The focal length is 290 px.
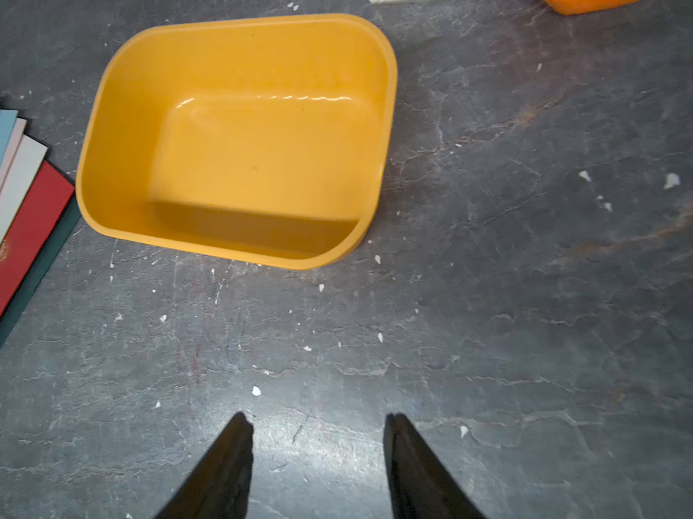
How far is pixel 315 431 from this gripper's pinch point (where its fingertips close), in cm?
15.0

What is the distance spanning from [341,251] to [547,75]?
0.207 metres

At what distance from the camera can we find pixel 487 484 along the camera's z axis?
7.96 inches

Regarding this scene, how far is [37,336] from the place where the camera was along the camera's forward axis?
0.284m

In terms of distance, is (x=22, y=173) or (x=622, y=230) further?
(x=22, y=173)

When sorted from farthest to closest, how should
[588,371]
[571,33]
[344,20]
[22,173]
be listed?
[22,173] → [571,33] → [588,371] → [344,20]

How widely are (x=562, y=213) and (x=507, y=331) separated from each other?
8.6 cm

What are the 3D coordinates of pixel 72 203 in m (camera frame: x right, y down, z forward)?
(-0.304, -0.058, 0.298)

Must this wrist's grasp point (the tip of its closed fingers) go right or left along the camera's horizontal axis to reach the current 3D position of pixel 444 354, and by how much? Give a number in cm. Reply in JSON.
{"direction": "right", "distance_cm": 7.7}

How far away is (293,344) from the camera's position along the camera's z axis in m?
0.236

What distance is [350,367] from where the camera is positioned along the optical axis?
0.743 feet

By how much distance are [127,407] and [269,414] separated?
0.143 m

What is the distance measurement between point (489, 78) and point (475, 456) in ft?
0.857

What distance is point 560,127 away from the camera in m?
0.225

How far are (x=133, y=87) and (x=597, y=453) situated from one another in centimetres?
42.9

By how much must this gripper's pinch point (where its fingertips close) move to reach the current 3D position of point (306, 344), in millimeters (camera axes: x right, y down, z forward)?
(-26, 13, 140)

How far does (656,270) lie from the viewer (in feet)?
0.670

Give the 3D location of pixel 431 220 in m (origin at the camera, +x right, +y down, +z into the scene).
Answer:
(0.065, -0.028, 0.231)

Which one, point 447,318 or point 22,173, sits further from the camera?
point 22,173

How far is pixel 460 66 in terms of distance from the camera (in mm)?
243

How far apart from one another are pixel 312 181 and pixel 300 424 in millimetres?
183

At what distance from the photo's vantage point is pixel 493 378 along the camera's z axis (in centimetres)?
21.0

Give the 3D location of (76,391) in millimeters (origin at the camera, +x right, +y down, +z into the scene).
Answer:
(-268, 122, 266)

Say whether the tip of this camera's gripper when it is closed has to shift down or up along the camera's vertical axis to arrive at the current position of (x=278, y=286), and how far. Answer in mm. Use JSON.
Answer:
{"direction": "up", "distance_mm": 29}

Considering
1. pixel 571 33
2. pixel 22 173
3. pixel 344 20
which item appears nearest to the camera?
pixel 344 20

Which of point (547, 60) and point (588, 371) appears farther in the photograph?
point (547, 60)

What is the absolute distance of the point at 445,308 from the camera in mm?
221
